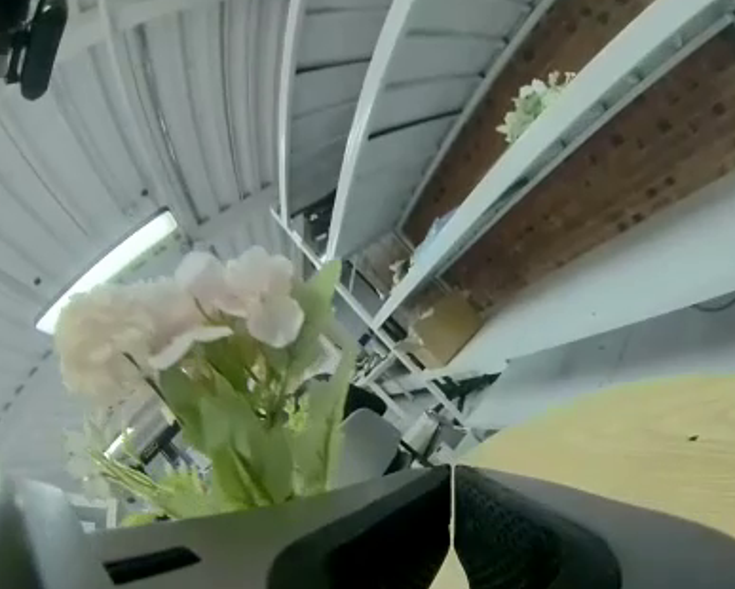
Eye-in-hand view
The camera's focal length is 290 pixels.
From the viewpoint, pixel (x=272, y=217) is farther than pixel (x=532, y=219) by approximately 2.39 m.
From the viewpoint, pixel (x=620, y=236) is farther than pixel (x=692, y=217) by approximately 0.39 m.
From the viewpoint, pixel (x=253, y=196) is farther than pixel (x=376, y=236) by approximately 1.14 m.
